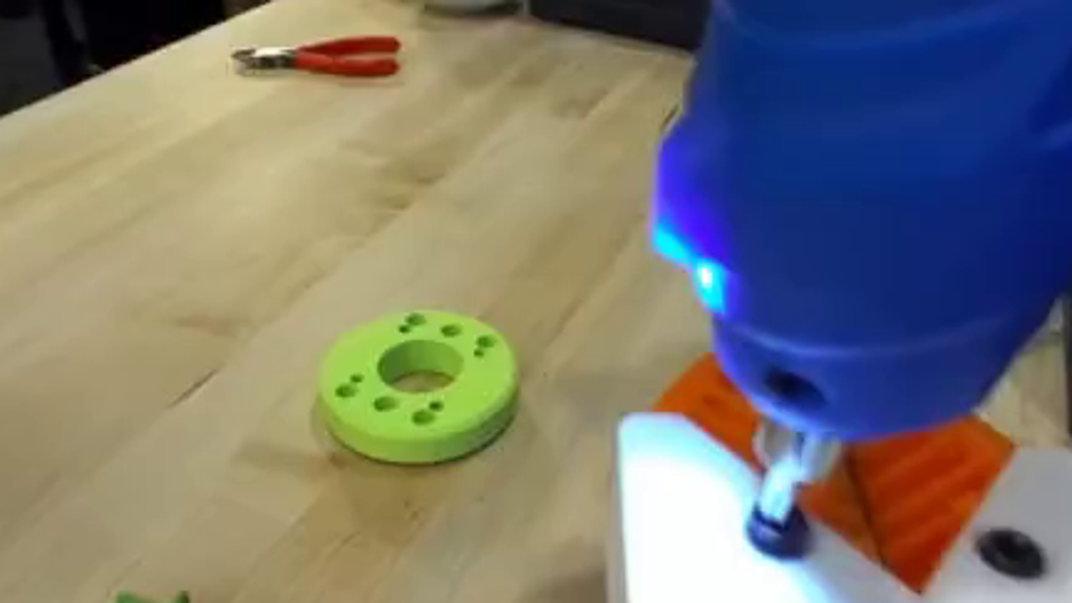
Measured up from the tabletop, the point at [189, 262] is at 0.0 cm.
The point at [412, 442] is 1.7 cm above the tabletop.
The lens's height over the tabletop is 28.5 cm.
